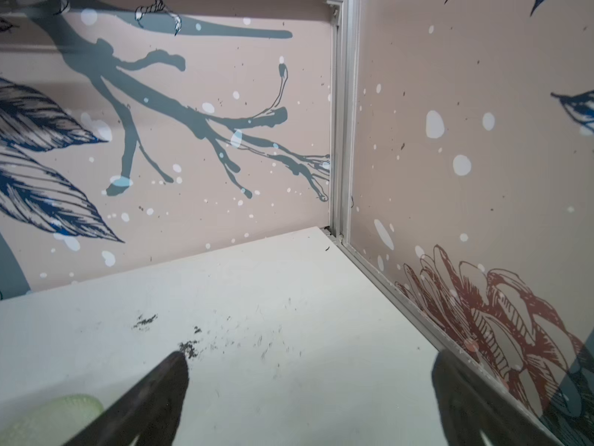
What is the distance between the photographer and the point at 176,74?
15.97 inches

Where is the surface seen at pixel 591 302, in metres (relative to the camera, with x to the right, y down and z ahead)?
(0.253, 0.064, 0.200)

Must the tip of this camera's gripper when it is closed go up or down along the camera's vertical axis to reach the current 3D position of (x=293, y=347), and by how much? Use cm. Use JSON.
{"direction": "down", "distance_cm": 9.5}

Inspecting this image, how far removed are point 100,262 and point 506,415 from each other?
56.8 cm

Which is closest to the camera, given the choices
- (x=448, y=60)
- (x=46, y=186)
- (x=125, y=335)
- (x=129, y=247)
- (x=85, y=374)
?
(x=448, y=60)

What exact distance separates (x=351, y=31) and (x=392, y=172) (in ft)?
0.790

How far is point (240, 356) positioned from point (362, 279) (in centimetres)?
21.8

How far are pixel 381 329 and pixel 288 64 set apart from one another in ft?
1.428

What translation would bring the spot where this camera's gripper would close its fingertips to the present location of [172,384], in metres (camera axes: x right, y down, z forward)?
(-0.048, 0.002, -0.007)

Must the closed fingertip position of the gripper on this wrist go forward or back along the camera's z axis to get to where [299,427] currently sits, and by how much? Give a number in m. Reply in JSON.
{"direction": "forward", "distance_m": 0.144}

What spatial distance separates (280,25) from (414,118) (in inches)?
10.75

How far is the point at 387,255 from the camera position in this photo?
463mm

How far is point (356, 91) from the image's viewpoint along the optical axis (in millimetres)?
459

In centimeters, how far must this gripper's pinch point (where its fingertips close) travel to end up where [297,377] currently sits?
21.7

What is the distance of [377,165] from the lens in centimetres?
44.1

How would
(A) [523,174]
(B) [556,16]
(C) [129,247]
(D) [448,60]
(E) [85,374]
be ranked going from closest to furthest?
1. (B) [556,16]
2. (A) [523,174]
3. (D) [448,60]
4. (E) [85,374]
5. (C) [129,247]

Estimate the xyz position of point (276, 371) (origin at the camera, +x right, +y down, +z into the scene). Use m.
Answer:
(-0.022, 0.158, 0.289)

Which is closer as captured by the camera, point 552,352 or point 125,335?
point 552,352

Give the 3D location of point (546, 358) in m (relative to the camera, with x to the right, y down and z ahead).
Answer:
(0.258, 0.130, 0.244)

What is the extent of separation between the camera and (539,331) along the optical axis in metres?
0.244

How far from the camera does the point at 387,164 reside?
0.413m

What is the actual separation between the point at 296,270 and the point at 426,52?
0.351 metres

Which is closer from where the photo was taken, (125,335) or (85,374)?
(85,374)

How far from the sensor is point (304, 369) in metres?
0.288

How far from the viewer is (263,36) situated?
0.421 metres

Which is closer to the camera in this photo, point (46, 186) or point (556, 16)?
point (556, 16)

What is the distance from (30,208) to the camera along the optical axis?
40.7 centimetres
